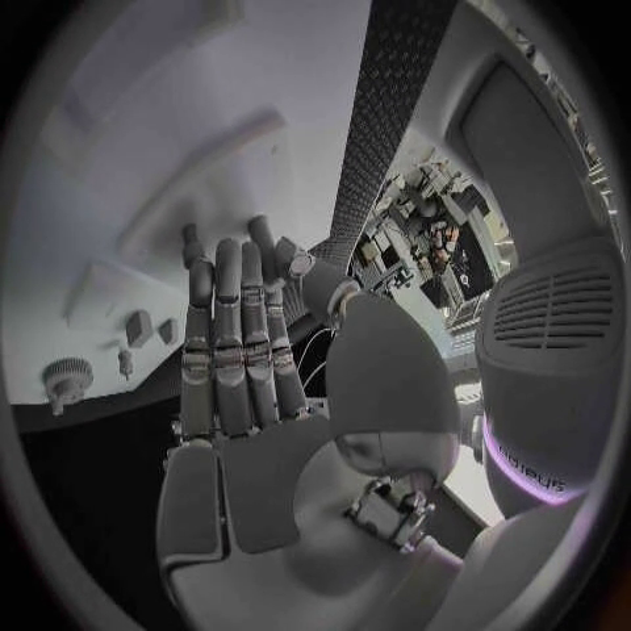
**Need the camera-distance difference: point (362, 130) minus point (210, 195). Use inches. Tell me briefly.**
1.1 inches, approximately.

**How far does the camera sit from point (310, 189) in inches? Tell me briefly.**
5.2 inches.

**Please tell me the depth of point (187, 195) as seen from the camera. Use inches. Tell me briefly.**
It's about 2.8 inches away.

**Which of point (327, 199) or point (182, 179) is the shorter distance from the camera? Tell me briefly.**
Point (182, 179) is nearer the lens.

**How long would a straight line from point (182, 179) to point (310, 189) be in inches? Tell me briefly.**
Just about 3.9 inches.

